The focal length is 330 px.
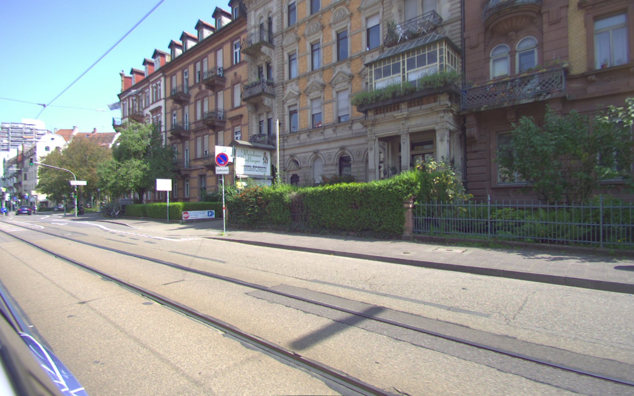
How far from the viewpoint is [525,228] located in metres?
8.87

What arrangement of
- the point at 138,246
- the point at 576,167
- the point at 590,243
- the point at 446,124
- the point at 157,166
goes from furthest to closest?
the point at 157,166, the point at 446,124, the point at 138,246, the point at 576,167, the point at 590,243

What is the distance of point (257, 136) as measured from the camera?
24.0 m

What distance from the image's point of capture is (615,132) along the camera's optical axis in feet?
28.8

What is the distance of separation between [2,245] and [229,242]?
375 inches

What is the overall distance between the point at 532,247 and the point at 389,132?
8645mm

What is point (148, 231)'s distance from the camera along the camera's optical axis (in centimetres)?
1924

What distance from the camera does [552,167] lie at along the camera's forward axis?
9.29m

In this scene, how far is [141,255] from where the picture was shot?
997cm

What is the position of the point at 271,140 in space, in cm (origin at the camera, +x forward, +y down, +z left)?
(2415, -405, 299)

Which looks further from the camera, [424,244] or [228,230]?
[228,230]

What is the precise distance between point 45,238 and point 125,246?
787 centimetres

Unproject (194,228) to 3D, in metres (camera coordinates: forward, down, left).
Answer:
(20.59, 1.90, 7.36)

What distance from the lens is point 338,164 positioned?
67.6ft

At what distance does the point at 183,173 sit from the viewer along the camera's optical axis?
32.3 m

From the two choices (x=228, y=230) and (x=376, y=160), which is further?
(x=228, y=230)

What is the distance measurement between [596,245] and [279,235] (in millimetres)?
10406

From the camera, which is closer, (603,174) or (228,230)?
(603,174)

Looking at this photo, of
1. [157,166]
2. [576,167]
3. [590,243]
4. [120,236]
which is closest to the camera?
[590,243]

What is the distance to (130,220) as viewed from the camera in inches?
1177

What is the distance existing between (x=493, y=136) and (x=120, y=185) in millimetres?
28494

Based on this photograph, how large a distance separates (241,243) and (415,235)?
638 centimetres

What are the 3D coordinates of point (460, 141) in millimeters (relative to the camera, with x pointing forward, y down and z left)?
(15361, -2522, -6938)
